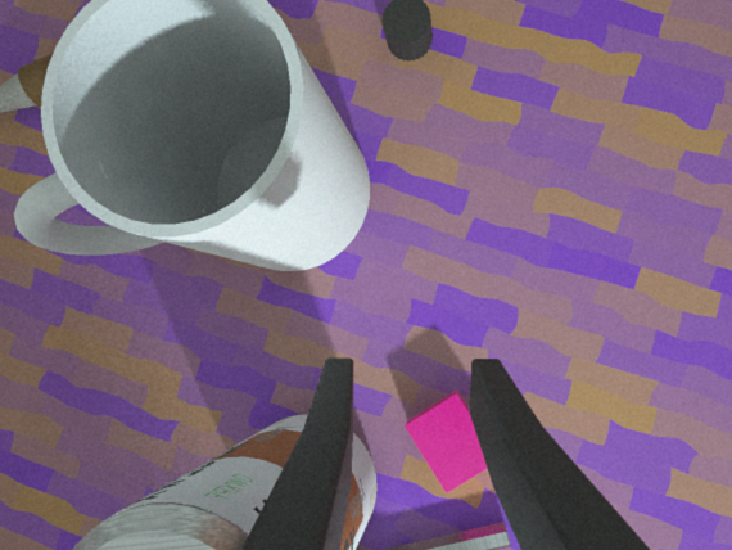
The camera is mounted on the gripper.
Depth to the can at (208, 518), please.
5.2 in
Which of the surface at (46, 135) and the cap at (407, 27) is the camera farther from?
the cap at (407, 27)
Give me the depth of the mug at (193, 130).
9.2 in
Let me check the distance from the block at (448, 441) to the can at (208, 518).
4.9 in
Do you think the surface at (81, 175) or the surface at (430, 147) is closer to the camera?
the surface at (81, 175)
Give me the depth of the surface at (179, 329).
10.7 in
